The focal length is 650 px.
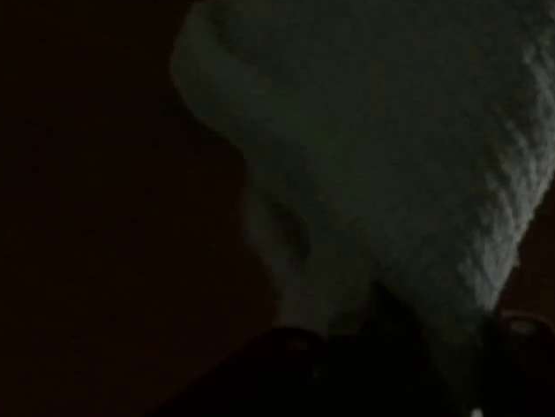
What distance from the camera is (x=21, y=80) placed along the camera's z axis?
0.743ft

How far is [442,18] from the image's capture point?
0.128 meters

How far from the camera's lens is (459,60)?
127 mm

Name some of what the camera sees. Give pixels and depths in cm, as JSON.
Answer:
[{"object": "towel", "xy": [423, 84], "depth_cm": 13.0}]

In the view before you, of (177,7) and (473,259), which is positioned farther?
(177,7)

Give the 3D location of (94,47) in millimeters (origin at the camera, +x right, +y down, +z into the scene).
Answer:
(-61, -54, 221)

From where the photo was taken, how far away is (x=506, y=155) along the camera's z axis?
0.128 meters

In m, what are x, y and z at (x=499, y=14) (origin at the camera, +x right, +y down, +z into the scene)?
(0.043, -0.038, 0.125)

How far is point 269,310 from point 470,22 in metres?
0.185

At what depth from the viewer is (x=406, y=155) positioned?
0.132m

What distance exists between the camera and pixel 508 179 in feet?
0.421

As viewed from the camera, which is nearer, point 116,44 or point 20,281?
point 116,44

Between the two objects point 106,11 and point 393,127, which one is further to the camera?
point 106,11

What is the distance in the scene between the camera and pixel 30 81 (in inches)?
8.93

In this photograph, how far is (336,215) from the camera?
0.459 ft

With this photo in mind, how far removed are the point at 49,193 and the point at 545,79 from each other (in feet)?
0.616

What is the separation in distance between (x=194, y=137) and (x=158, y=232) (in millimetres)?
46

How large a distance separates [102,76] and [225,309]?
11.4 cm
